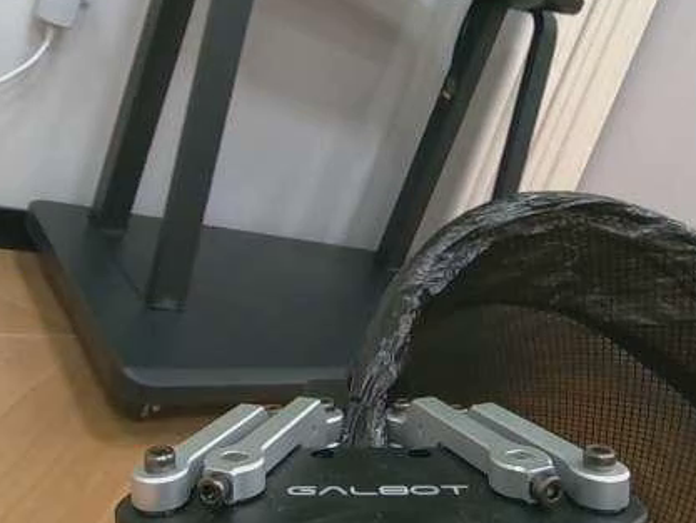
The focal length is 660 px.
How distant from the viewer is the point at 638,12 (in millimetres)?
1292

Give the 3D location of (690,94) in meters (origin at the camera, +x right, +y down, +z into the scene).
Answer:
(0.673, -0.329, 1.300)

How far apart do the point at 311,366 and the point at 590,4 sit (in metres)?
0.90

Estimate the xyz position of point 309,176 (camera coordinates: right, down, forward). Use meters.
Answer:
(-0.069, -0.152, 1.169)

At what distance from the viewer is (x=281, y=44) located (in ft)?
3.34

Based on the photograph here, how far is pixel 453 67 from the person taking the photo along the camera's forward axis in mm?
1100

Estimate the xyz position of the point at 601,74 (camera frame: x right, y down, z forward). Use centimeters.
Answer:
(50.3, -37.2, 130.7)

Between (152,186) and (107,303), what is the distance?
13.93 inches

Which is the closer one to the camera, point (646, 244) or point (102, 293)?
point (646, 244)

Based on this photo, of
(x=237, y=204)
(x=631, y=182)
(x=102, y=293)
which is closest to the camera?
(x=102, y=293)

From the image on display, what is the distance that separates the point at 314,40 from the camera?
3.452ft

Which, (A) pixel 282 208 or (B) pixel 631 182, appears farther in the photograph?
(B) pixel 631 182

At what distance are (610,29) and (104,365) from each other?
112.3 centimetres

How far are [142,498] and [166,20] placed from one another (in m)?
0.73

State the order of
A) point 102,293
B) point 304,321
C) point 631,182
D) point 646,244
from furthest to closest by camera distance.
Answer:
point 631,182, point 304,321, point 102,293, point 646,244

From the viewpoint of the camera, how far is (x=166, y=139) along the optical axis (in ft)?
3.17

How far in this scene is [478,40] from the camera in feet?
3.54

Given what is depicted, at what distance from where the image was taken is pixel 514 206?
0.23 meters

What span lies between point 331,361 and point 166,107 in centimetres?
46.5

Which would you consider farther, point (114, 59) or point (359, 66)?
point (359, 66)

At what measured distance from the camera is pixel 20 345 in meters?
0.70

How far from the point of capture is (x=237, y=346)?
2.277ft

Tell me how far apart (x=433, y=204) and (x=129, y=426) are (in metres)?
0.76
